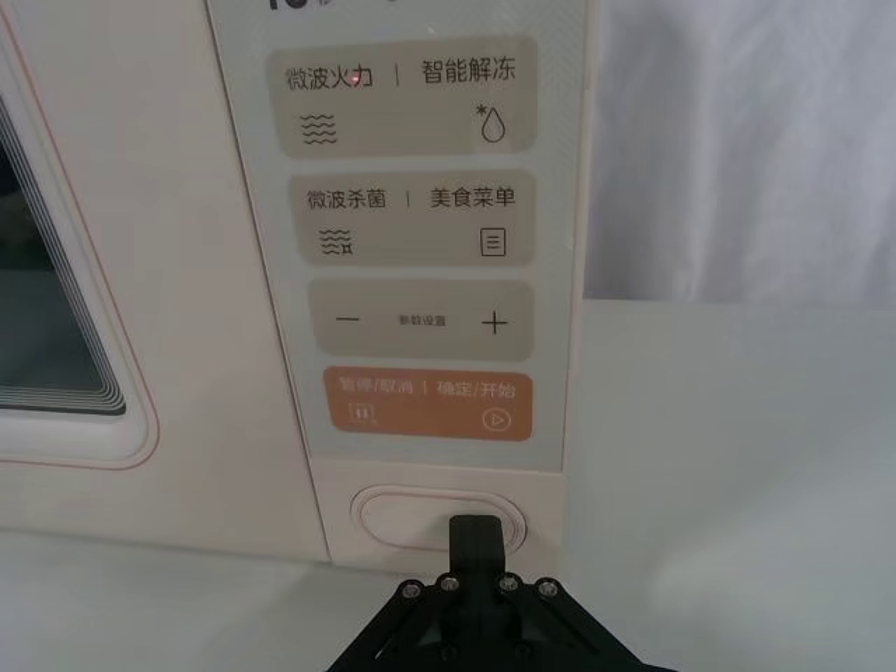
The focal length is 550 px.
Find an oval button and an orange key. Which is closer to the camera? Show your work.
Oval button: pixel (399, 517), depth ≈ 17.9 cm
Orange key: pixel (427, 403), depth ≈ 15.5 cm
Depths: 15.5 < 17.9
Closer: orange key
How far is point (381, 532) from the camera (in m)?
0.184
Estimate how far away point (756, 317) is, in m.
0.375
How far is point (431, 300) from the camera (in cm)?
13.9
